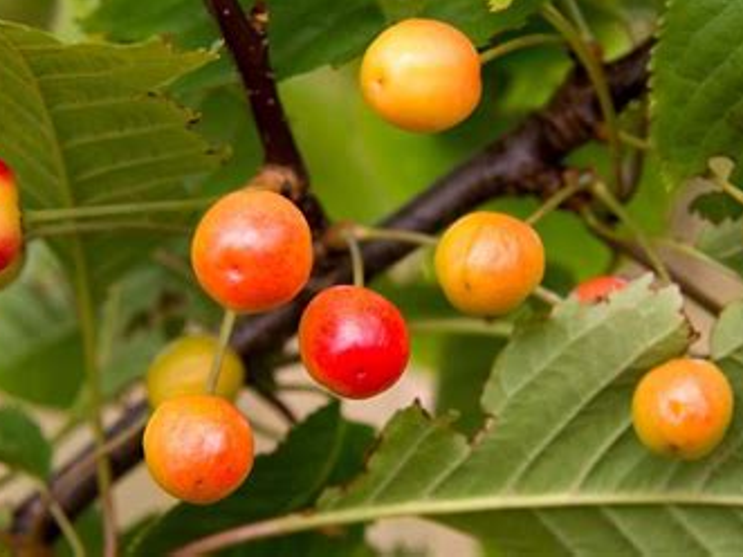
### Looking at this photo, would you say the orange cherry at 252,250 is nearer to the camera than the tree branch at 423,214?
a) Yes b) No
a

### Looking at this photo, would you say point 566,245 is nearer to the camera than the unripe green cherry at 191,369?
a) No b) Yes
a

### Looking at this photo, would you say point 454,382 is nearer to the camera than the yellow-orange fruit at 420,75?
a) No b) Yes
a

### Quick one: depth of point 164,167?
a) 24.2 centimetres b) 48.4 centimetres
b

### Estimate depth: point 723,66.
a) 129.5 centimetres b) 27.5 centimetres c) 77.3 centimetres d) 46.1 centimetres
d

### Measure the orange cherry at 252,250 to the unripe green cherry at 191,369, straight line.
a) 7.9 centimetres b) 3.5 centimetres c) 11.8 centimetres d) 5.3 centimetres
a

